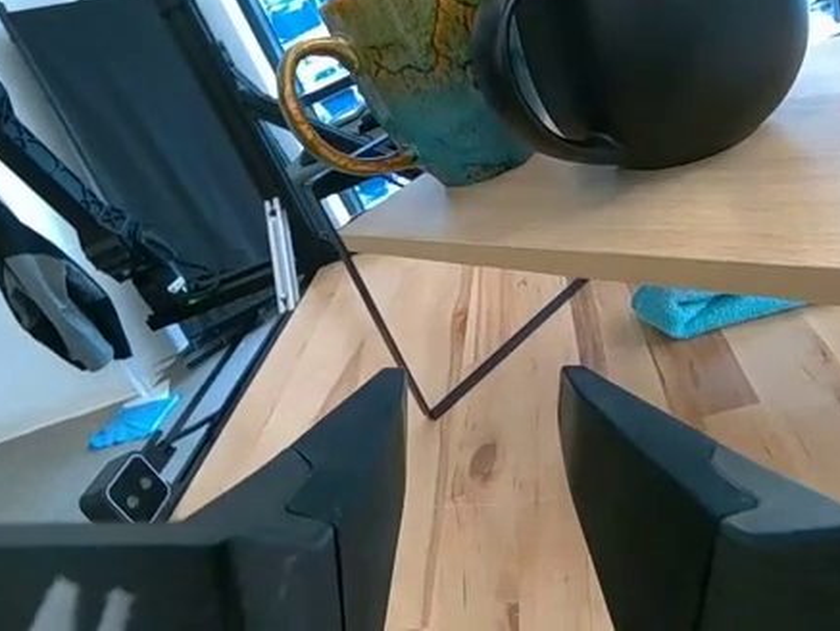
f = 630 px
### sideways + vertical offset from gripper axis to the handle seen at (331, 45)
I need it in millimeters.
59 mm to the left, then 58 mm up.

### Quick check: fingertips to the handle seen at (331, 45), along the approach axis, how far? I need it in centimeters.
22 cm.

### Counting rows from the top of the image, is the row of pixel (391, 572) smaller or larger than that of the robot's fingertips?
Larger.

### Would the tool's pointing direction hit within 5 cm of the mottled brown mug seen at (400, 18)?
No.

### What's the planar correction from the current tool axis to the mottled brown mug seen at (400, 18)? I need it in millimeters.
25 mm to the left, then 70 mm up.

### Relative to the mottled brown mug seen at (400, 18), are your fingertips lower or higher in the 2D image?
Lower.

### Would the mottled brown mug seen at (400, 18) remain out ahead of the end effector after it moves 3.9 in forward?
Yes.

